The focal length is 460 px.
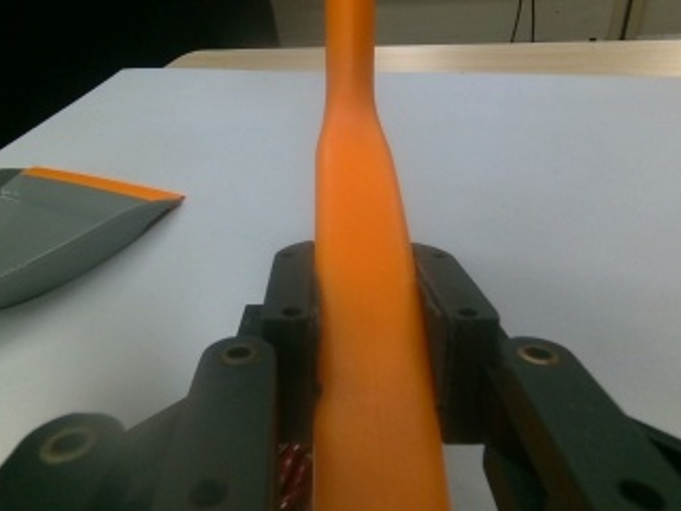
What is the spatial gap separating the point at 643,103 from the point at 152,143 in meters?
0.337

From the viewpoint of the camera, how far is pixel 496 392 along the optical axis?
0.071 meters

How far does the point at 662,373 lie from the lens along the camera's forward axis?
0.511ft

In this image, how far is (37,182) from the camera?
0.340m

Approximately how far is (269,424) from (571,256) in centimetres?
17.9

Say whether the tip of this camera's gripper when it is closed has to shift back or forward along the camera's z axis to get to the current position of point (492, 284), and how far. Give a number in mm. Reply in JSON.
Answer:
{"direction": "forward", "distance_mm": 83}

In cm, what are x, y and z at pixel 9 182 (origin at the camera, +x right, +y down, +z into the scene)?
(-25.9, -5.7, 34.7)

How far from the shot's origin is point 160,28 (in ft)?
3.131

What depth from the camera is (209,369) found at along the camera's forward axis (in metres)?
0.065

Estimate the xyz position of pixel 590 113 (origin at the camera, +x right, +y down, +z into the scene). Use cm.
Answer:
(14.3, -8.1, 27.1)

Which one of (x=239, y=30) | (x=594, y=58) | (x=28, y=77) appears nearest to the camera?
(x=594, y=58)

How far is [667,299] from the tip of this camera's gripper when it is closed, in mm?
133

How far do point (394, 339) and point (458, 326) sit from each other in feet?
0.040

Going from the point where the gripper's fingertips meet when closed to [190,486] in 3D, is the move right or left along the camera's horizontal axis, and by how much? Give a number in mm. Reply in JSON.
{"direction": "left", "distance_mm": 19}

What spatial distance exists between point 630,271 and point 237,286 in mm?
170

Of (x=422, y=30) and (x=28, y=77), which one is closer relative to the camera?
(x=28, y=77)

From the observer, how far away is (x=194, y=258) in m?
0.248

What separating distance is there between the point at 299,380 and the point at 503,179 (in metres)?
0.200

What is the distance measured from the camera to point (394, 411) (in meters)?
0.074

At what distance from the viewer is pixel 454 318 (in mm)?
75

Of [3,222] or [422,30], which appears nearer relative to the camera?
[3,222]

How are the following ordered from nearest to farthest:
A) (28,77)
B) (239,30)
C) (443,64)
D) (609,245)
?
(609,245) → (443,64) → (28,77) → (239,30)

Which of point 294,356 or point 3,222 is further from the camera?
point 3,222

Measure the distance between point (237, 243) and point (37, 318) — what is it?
4.47 inches

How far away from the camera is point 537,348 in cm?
7.2

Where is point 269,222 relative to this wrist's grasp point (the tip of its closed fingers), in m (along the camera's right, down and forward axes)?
(-0.043, -0.025, 0.145)

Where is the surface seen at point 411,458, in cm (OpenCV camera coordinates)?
(1.1, 3.0, 6.9)
